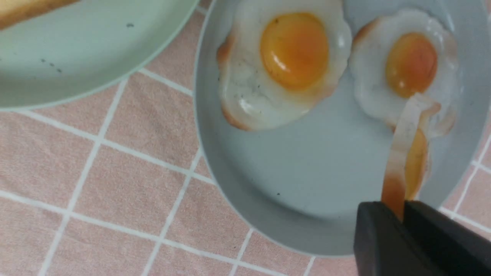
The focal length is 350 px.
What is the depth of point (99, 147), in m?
0.174
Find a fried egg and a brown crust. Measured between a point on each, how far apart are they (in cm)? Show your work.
Fried egg: pixel (285, 49), depth ≈ 18.3 cm
Brown crust: pixel (369, 27), depth ≈ 20.3 cm
Offset across the image ≈ 5.4 cm
Depth offset = 20.3 - 18.3 = 2.0 cm
Straight-line distance = √(offset across the image² + depth offset²) = √(5.4² + 2.0²) = 5.8 cm
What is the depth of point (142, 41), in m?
0.164
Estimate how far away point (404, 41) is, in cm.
20.8
